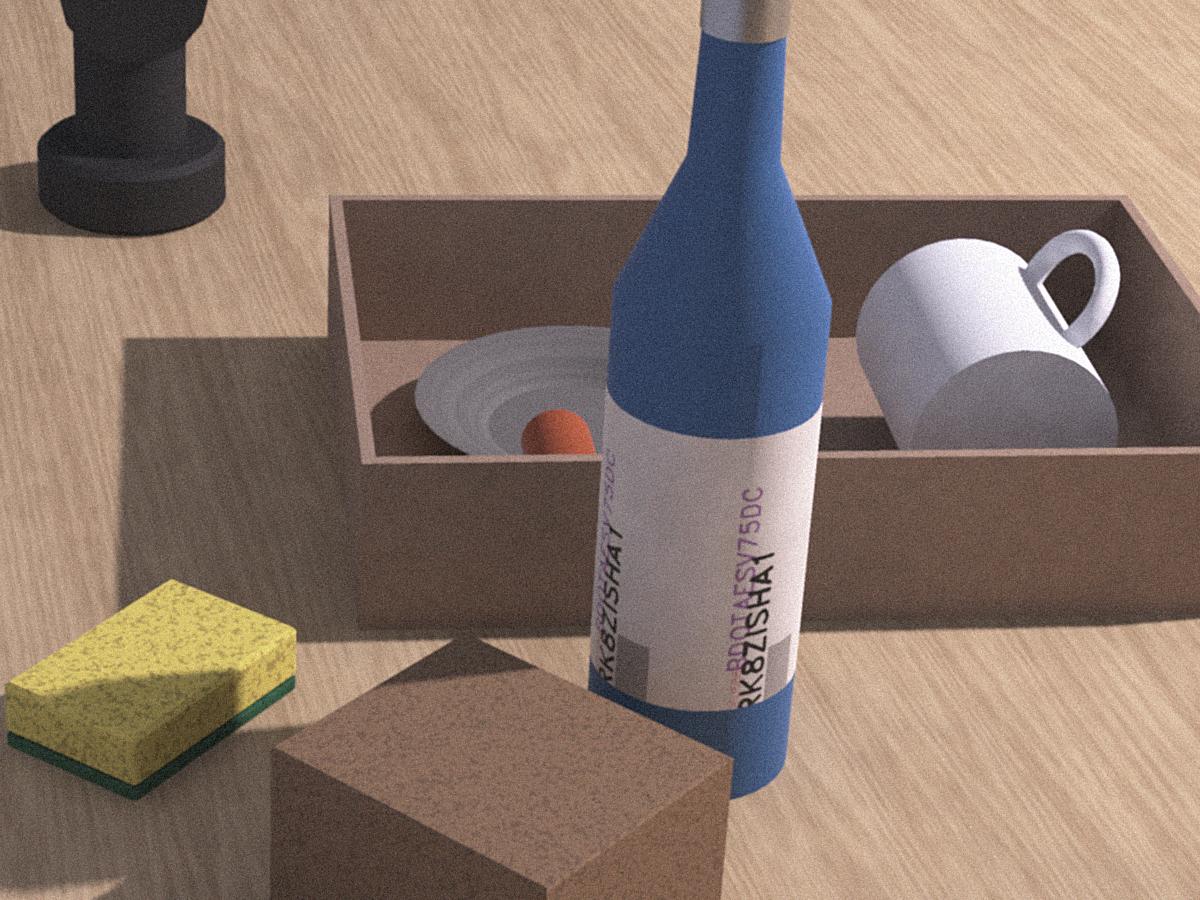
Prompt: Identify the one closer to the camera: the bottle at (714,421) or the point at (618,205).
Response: bottle at (714,421)

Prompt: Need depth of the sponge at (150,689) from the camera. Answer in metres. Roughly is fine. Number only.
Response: 1.08

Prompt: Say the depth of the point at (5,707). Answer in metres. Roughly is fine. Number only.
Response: 1.11

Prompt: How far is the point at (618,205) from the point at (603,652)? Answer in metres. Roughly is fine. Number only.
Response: 0.36

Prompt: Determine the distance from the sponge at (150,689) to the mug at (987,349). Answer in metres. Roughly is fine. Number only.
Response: 0.38

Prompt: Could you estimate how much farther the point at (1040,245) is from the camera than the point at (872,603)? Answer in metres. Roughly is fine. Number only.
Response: 0.22

